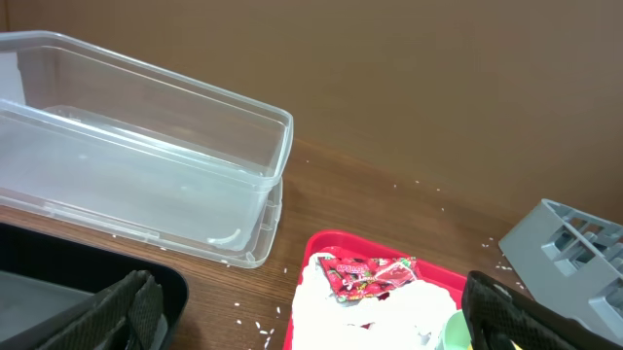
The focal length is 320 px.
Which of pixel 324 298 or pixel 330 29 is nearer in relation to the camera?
pixel 324 298

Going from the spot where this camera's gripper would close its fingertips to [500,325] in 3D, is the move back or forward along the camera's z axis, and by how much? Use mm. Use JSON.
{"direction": "back", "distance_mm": 19}

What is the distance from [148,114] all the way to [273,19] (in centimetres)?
25.3

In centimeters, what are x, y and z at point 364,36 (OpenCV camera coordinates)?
(8.8, -23.3, 52.6)

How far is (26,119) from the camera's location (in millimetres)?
237

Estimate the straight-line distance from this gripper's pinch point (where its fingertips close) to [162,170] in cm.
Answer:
20.8

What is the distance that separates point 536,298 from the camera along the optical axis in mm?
431

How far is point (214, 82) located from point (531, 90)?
1.864 feet

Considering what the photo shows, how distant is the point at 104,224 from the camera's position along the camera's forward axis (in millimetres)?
293

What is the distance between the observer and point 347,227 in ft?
1.400

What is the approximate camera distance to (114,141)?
0.805 ft

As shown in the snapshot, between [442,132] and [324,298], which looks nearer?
[324,298]

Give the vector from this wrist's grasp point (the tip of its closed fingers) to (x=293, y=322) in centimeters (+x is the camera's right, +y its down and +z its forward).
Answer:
(-1.4, 8.7, 16.3)

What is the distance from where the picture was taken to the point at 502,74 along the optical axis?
0.544 meters

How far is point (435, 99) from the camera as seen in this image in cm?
57.2

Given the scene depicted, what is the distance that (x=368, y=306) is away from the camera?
29.8 cm

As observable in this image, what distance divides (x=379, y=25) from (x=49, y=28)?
1.857 feet

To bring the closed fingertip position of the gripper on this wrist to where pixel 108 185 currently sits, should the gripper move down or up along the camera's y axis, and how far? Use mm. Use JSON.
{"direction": "up", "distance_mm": 25}

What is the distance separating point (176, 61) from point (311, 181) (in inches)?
12.88

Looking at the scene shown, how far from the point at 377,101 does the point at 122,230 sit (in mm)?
453

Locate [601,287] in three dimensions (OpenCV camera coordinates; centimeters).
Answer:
(33.6, 13.0, 36.3)

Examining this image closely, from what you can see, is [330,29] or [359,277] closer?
[359,277]

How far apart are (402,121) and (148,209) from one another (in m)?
0.461

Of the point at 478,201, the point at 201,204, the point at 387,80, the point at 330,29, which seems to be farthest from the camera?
the point at 478,201

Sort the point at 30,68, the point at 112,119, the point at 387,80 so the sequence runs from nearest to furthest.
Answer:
the point at 30,68
the point at 112,119
the point at 387,80

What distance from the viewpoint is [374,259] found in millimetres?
369

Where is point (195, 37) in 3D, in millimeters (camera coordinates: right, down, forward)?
(-200, -238, 540)
